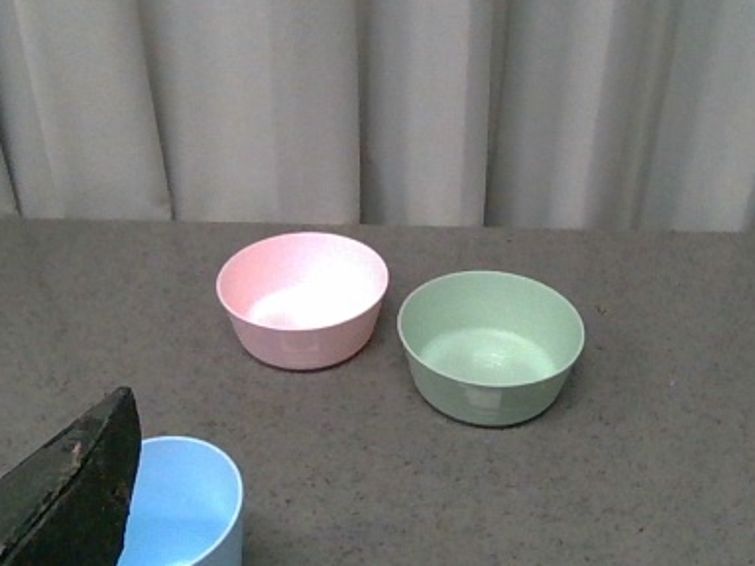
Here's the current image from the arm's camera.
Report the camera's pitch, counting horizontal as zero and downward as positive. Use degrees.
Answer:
34°.
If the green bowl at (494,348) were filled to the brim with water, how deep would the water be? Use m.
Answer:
0.041 m.
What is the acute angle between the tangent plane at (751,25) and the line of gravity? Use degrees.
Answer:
2°.
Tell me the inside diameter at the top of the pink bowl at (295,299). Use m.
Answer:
0.111 m.
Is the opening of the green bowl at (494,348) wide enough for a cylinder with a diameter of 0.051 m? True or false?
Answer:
True.
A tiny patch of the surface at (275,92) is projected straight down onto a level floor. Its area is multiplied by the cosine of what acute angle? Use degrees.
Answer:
87°.
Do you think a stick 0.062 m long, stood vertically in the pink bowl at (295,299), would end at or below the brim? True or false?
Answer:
False.
